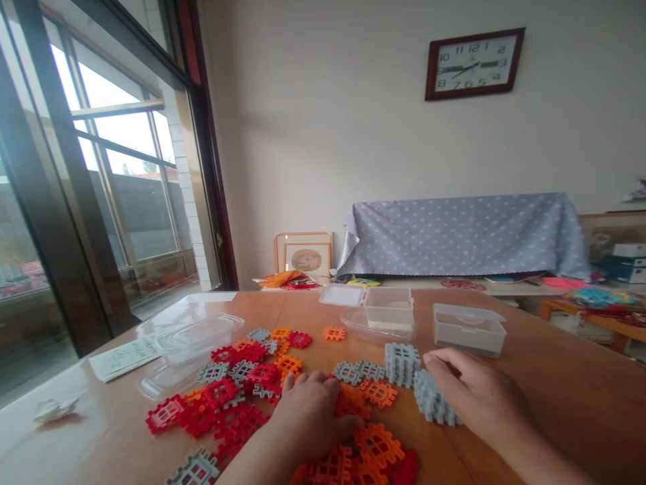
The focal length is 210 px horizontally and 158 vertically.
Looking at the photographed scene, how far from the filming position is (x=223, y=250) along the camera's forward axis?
1566 millimetres

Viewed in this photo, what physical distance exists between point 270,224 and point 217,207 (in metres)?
0.517

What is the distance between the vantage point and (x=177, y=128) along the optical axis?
1.357 meters

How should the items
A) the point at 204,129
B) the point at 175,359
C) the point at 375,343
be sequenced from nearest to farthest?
the point at 175,359 → the point at 375,343 → the point at 204,129

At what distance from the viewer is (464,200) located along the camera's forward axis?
153.3 cm

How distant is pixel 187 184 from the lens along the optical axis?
4.792 ft

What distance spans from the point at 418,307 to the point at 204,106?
181.3 cm

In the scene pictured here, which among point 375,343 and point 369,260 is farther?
point 369,260

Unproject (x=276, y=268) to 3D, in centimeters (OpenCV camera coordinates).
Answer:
(-41.3, 30.4, 185.9)

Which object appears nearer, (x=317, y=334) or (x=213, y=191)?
(x=317, y=334)

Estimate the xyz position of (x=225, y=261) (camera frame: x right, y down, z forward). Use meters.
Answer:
(-0.756, 0.196, 1.568)

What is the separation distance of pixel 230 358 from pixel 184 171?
159.9 cm

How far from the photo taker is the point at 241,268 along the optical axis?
1.907 meters

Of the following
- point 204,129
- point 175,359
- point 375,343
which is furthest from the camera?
point 204,129

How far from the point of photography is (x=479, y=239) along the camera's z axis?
161.5 cm

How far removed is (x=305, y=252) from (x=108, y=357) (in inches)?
56.53

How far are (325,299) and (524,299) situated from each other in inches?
81.77

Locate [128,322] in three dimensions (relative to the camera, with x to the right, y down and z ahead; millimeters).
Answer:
(-790, 432, 765)

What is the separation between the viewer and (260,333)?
22.19 inches

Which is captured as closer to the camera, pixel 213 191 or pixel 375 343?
pixel 375 343

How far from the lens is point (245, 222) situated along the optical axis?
1869 mm

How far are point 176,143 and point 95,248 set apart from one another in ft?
3.861

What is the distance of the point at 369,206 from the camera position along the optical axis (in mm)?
1508
